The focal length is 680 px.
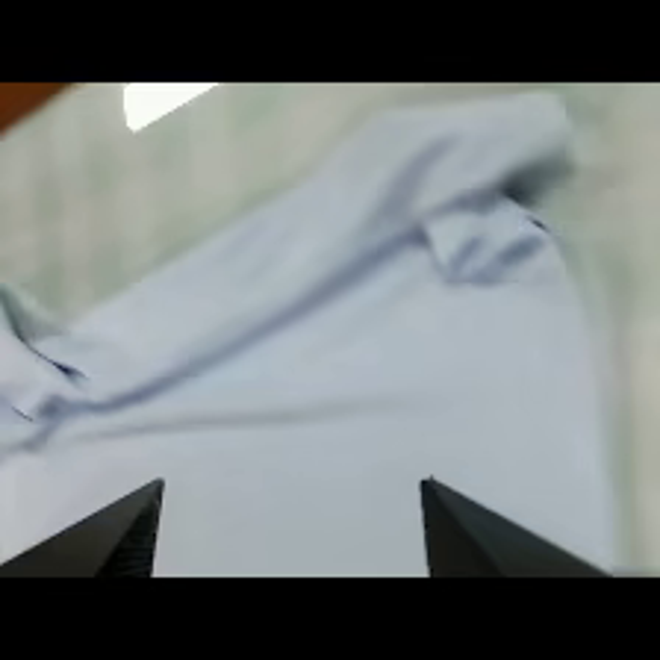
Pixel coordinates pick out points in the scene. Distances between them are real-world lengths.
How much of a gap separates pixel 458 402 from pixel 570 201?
106mm

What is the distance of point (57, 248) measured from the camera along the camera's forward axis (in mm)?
542

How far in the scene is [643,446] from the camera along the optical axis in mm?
281

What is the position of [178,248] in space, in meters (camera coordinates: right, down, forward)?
(-0.072, -0.078, 0.449)

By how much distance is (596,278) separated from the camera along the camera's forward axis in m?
0.285

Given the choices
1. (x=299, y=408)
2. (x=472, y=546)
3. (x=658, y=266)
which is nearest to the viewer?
(x=472, y=546)

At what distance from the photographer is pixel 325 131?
363 mm

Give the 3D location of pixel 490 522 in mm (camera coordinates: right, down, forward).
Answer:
(49, 37, 161)

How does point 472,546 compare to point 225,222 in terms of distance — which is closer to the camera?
point 472,546

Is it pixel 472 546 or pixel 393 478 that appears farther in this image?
pixel 393 478

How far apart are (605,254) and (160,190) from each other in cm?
28.8

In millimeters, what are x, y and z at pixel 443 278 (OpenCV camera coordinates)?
(77, -43, 330)

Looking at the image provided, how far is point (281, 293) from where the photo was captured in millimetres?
389

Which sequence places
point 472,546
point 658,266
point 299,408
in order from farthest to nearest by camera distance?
point 299,408, point 658,266, point 472,546

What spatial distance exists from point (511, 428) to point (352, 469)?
0.097m

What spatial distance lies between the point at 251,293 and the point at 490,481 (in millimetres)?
173

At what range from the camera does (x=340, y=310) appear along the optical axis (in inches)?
14.66

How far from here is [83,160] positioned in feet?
1.665

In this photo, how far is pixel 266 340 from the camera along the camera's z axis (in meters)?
0.408

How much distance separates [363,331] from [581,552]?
150 mm

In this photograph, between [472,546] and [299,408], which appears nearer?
[472,546]

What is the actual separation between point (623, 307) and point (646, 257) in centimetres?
2.2

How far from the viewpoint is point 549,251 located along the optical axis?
29.5cm
